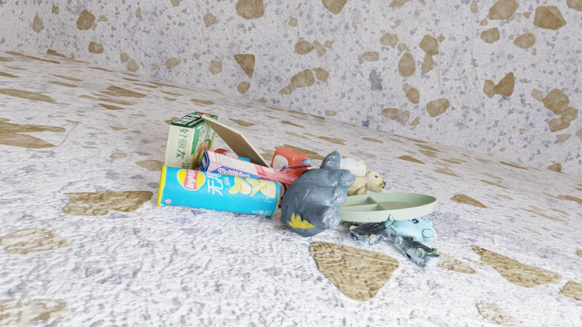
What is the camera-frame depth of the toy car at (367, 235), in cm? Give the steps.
Edge pixels: (348, 234), (390, 234)
True size across the line of sight ≈ 7.8 cm
Size in pixels = 390 - 348 = 42 px
Focal length ≈ 420 px
Depth = focal length · true size / size in pixels = 420 · 7.8 / 42 = 78.0 cm
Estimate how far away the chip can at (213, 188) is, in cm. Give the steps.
Edge pixels: (159, 184), (279, 201)
True size across the line of sight ≈ 22.0 cm
Size in pixels = √((279 - 159)² + (201 - 184)²) = 121 px
Depth = focal length · true size / size in pixels = 420 · 22.0 / 121 = 76.4 cm
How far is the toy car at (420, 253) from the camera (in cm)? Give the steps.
Edge pixels: (394, 243), (439, 262)
True size across the line of sight ≈ 8.7 cm
Size in pixels = √((439 - 394)² + (262 - 243)²) = 49 px
Depth = focal length · true size / size in pixels = 420 · 8.7 / 49 = 74.6 cm
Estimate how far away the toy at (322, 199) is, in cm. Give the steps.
Edge pixels: (286, 226), (354, 175)
True size across the line of sight ≈ 15.3 cm
Size in pixels = √((354 - 286)² + (226 - 175)²) = 85 px
Depth = focal length · true size / size in pixels = 420 · 15.3 / 85 = 75.6 cm
